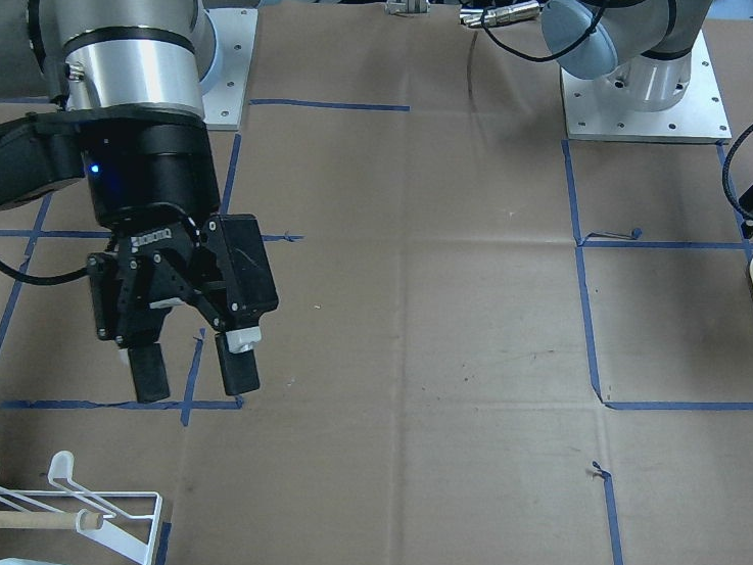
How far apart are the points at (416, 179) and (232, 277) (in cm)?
64.9
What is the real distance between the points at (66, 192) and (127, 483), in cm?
43.7
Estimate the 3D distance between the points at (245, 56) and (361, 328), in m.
0.516
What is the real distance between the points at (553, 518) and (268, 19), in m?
0.899
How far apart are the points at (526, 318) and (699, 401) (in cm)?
23.6
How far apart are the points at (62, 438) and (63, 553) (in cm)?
13.0
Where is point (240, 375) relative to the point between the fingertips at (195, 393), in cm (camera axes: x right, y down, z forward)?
4.0, -1.6, -3.8
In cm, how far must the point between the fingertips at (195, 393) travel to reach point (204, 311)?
6.5
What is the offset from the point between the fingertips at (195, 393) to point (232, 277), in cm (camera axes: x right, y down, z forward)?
4.0, -7.3, -5.1
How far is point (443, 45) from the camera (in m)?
1.148
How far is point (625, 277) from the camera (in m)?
0.957
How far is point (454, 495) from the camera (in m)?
0.802
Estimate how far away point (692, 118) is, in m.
1.095
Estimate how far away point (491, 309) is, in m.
0.924
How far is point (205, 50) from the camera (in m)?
0.542
